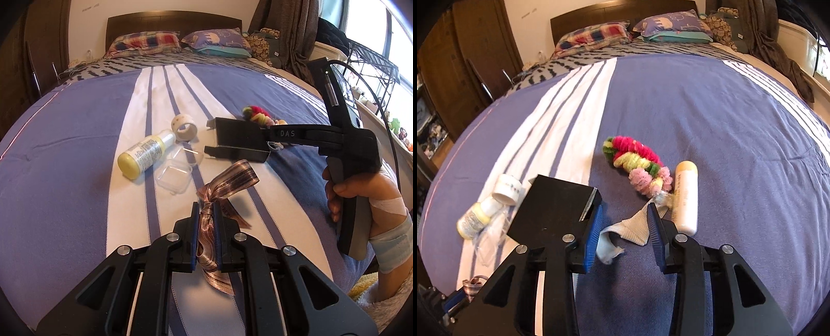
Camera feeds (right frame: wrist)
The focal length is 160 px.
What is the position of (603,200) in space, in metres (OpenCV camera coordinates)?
(-0.018, 0.027, 0.142)

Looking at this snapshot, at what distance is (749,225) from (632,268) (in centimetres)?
10.2

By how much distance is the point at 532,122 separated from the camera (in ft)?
0.958

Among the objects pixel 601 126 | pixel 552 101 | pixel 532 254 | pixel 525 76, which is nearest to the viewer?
pixel 532 254

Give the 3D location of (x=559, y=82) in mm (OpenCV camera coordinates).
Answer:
(-220, -305, 460)

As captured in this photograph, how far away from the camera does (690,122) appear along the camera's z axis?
0.639 feet

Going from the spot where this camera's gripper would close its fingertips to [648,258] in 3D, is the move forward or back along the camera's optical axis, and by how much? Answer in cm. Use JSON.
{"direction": "back", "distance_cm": 2.7}

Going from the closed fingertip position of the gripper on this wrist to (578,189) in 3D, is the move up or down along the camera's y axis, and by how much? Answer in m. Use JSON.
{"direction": "up", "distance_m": 0.021}

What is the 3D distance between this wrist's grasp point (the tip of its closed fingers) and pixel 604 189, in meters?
0.033

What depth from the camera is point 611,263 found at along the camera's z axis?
0.104 metres

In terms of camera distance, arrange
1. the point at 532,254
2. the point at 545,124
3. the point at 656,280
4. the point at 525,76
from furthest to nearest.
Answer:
the point at 525,76, the point at 545,124, the point at 656,280, the point at 532,254

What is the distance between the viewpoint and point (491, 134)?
0.318 m

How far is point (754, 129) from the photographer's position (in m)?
0.176

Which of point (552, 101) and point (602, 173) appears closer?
point (602, 173)

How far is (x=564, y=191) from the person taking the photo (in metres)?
0.129

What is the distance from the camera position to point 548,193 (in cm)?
13.1

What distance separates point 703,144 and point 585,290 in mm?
185

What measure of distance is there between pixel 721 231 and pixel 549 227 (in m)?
0.136

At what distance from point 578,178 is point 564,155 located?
0.048 m

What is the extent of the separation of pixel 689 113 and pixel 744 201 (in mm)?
148

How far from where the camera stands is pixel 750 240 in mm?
88

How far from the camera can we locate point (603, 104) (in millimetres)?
264

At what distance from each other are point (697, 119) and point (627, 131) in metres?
0.101

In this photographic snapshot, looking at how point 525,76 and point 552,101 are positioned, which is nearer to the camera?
point 552,101

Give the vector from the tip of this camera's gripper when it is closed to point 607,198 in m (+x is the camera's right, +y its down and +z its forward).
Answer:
(-0.015, -0.011, 0.014)

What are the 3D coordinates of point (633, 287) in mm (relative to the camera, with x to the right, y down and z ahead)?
(7, 82, 90)

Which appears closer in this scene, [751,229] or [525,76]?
[751,229]
